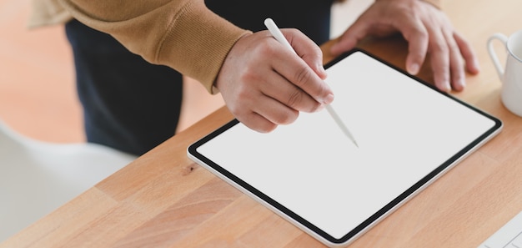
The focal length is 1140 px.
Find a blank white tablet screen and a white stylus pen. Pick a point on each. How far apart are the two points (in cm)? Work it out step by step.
Blank white tablet screen: pixel (344, 167), depth: about 120.1 cm
White stylus pen: pixel (289, 47), depth: about 117.6 cm
Difference in the image plane: about 13.7 cm
Depth difference = 120.1 - 117.6 = 2.5 cm
Straight-line distance = sqrt(difference in the image plane^2 + depth difference^2) = sqrt(13.7^2 + 2.5^2) = 13.9 cm
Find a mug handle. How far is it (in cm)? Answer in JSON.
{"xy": [494, 54], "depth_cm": 133.6}
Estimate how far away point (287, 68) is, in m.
1.167
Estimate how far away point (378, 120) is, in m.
1.262
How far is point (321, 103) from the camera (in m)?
1.180
